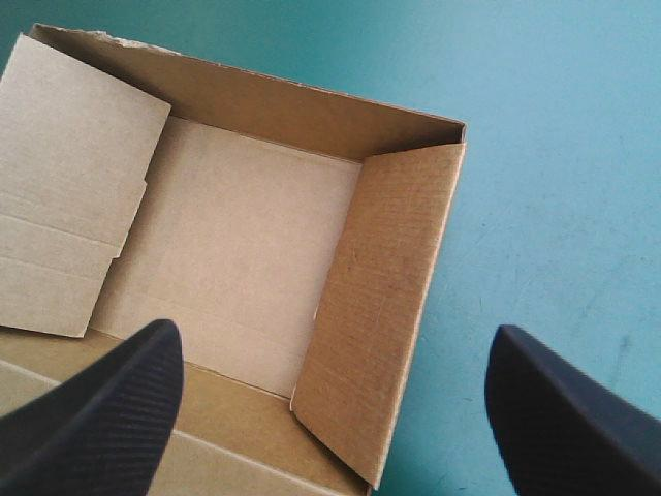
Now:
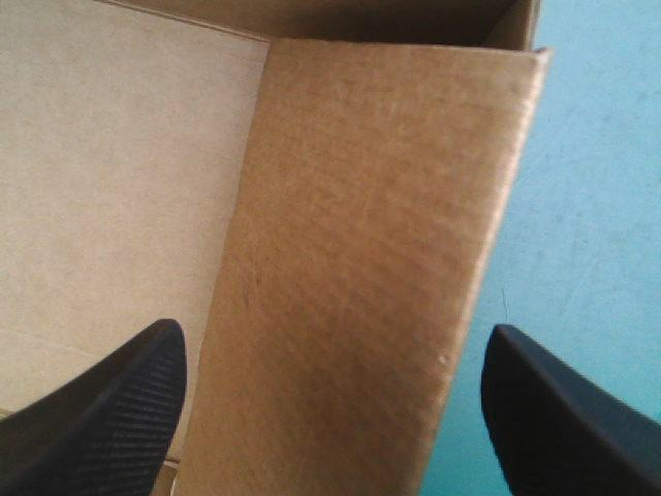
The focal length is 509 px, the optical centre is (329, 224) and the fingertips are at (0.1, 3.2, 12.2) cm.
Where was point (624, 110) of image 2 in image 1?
[536, 202]
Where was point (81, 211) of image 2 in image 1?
[251, 244]
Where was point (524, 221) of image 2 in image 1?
[488, 258]
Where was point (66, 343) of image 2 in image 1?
[231, 320]
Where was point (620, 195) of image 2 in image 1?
[539, 245]
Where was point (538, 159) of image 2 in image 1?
[493, 226]
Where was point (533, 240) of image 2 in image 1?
[494, 268]
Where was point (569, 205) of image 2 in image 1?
[512, 249]
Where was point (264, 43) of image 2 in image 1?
[356, 166]
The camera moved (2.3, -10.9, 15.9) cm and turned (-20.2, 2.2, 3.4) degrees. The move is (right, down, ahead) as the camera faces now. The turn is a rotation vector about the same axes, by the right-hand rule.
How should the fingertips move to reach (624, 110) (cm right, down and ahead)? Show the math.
In image 1: (536, 202)
Lens distortion: small
Without the rotation = (536, 202) rotated by (20.2, -2.2, -3.4) degrees = (523, 0)
Disparity in y = 0 − 110 = -110 px
Pixels from centre = 0 − 224 = -224 px
Depth = (focal length × move down − pixels from centre × move ahead) / disparity = (509 × (-10.9) − (-224) × 15.9) / (-110) = (-5548.1 − (-3561.6)) / (-110) = -1986.5 / (-110) = 18.1 cm
Right of the camera = (x − centre x) × depth / focal length = (624 − 329) × 18.1 / 509 = 10.5 cm
Down from the camera = (y − centre y) × depth / focal length = (110 − 224) × 18.1 / 509 = -4.1 cm
From the fingertips = (right, down, depth) − fingertips = (10.5, -4.1, 18.1) − (0.1, 3.2, 12.2) = (10.4, -7.3, 5.9) cm
If I closed now, would that point be between the fingertips? no
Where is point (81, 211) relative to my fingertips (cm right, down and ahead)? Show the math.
In image 1: (251, 244)
Lens distortion: small
Without the rotation = (251, 244) rotated by (20.2, -2.2, -3.4) degrees = (222, 64)
Disparity in y = 64 − 211 = -147 px
Pixels from centre = 64 − 224 = -160 px
Depth = (focal length × move down − pixels from centre × move ahead) / disparity = (509 × (-10.9) − (-160) × 15.9) / (-147) = (-5548.1 − (-2544)) / (-147) = -3004.1 / (-147) = 20.4 cm
Right of the camera = (x − centre x) × depth / focal length = (81 − 329) × 20.4 / 509 = -9.9 cm
Down from the camera = (y − centre y) × depth / focal length = (211 − 224) × 20.4 / 509 = -0.5 cm
From the fingertips = (right, down, depth) − fingertips = (-9.9, -0.5, 20.4) − (0.1, 3.2, 12.2) = (-10.0, -3.7, 8.2) cm
If I closed now, would that point be between the fingertips? no
